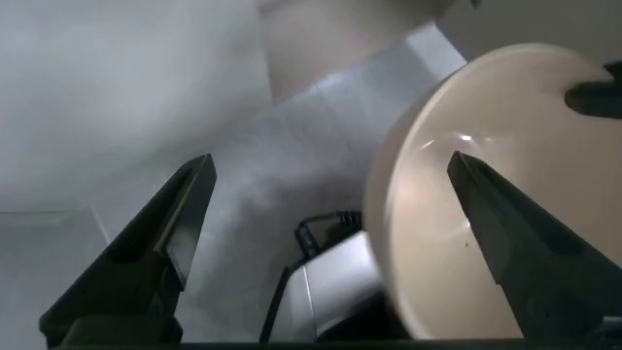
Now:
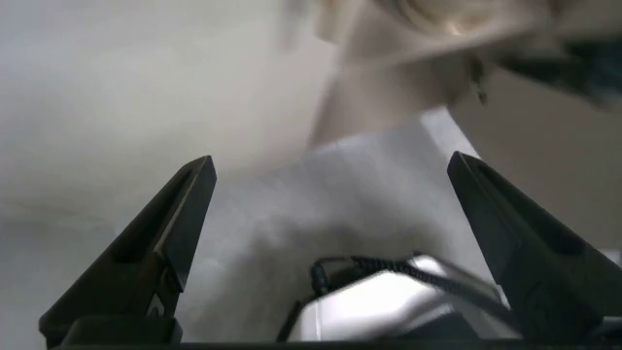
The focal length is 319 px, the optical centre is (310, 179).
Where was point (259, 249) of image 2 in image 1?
[249, 214]
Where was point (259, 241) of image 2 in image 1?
[247, 206]
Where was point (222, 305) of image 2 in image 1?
[219, 276]
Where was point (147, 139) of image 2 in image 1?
[47, 123]
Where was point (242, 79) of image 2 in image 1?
[125, 24]
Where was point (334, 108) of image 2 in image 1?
[302, 45]
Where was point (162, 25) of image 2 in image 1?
out of view
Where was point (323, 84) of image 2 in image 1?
[250, 13]
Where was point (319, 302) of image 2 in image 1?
[306, 268]
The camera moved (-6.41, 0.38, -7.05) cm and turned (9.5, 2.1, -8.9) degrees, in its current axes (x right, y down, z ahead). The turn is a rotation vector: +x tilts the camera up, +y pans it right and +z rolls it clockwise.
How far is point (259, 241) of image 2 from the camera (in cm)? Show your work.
In image 1: (247, 206)
Lens distortion: small
Without the rotation = (247, 206) rotated by (-9.5, -2.1, 8.9) degrees = (225, 249)
Disparity in x = 225 - 259 = -34 px
Pixels from centre = 225 - 310 = -85 px
Depth = (focal length * move right - pixels from centre * move ahead) / disparity = (319 * (-6.41) - (-85) * (-7.05)) / (-34) = (-2044.79 - 599.25) / (-34) = -2644.04 / (-34) = 77.8 cm
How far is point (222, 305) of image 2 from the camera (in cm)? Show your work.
In image 1: (219, 276)
Lens distortion: small
Without the rotation = (219, 276) rotated by (-9.5, -2.1, 8.9) degrees = (181, 321)
Disparity in x = 181 - 222 = -41 px
Pixels from centre = 181 - 310 = -129 px
Depth = (focal length * move right - pixels from centre * move ahead) / disparity = (319 * (-6.41) - (-129) * (-7.05)) / (-41) = (-2044.79 - 909.45) / (-41) = -2954.24 / (-41) = 72.1 cm
